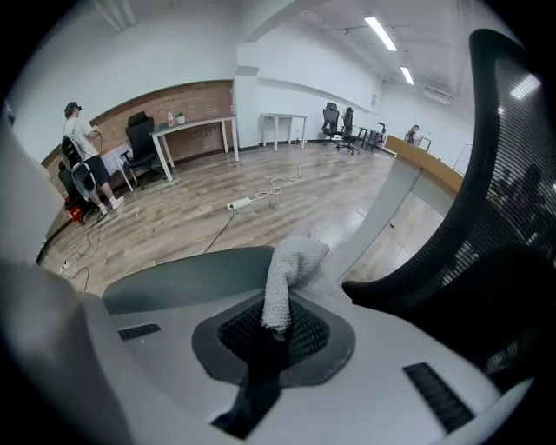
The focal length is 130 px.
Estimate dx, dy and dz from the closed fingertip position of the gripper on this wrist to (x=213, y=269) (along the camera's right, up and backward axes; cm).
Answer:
(-6.2, 0.6, -1.5)

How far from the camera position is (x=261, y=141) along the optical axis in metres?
2.535

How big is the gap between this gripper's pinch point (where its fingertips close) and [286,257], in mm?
27

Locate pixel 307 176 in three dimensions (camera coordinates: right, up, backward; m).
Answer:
(0.357, 0.646, -1.688)

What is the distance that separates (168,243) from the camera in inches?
33.21

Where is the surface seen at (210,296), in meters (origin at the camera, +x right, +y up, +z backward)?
(-0.064, -0.066, -0.102)

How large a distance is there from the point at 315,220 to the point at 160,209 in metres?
1.613

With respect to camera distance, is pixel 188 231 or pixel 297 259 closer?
pixel 297 259

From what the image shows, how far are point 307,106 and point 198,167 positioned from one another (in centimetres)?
285.5

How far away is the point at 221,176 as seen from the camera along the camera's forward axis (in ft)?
5.304

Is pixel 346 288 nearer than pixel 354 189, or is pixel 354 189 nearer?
pixel 346 288

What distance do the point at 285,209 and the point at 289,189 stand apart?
1.177 ft

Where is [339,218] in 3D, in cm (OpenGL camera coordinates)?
(52.7, 4.7, -111.9)

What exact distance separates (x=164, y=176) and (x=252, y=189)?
1612mm

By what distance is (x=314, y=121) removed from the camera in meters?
2.879

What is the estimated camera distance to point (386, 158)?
127.94 inches

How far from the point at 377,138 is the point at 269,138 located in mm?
3690

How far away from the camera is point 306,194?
1369mm

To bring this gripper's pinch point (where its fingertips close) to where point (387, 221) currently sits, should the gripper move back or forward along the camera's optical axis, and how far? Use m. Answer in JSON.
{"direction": "forward", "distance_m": 0.120}

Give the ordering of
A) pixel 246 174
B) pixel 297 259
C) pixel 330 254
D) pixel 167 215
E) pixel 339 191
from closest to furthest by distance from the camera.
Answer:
pixel 297 259, pixel 330 254, pixel 167 215, pixel 339 191, pixel 246 174

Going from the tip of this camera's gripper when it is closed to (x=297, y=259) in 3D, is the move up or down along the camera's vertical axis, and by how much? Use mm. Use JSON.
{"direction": "up", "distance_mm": 22}

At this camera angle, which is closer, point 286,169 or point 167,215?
point 167,215

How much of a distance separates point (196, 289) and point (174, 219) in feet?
4.283

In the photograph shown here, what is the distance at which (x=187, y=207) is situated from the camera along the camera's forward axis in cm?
115.4

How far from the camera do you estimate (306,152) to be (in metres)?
2.508

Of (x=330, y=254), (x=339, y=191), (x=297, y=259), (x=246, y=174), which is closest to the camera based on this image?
(x=297, y=259)

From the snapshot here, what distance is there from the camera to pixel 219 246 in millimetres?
865
